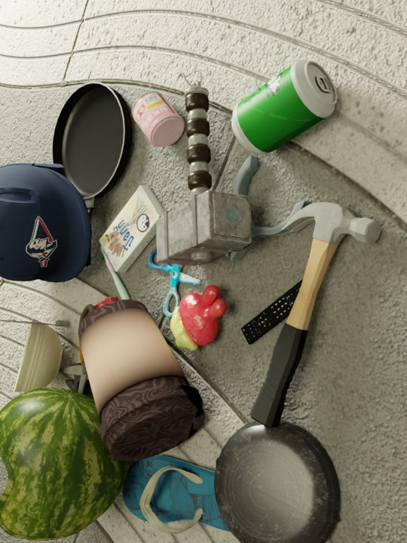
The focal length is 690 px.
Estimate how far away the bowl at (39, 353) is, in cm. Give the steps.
Opposite edges: (43, 323), (26, 392)
True size parallel to the image plane ≈ 14.2 cm
Size in pixels = √((43 - 26)² + (392 - 323)²) = 71 px
Depth = focal length · true size / size in pixels = 690 · 14.2 / 71 = 138.0 cm
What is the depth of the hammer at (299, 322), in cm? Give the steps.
Opposite edges: (367, 217), (256, 423)
True size parallel to the image plane ≈ 33.0 cm
Size in pixels = √((367 - 256)² + (423 - 217)²) = 234 px
Depth = focal length · true size / size in pixels = 690 · 33.0 / 234 = 97.3 cm
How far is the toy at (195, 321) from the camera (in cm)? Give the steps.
Opposite edges: (193, 292), (193, 350)
True size parallel to the image plane ≈ 9.6 cm
Size in pixels = 350 - 292 = 58 px
Depth = focal length · true size / size in pixels = 690 · 9.6 / 58 = 114.2 cm
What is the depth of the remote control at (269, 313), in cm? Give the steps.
Opposite edges: (241, 331), (302, 282)
True size parallel to the image plane ≈ 11.6 cm
Size in pixels = √((302 - 241)² + (331 - 282)²) = 78 px
Depth = focal length · true size / size in pixels = 690 · 11.6 / 78 = 102.6 cm
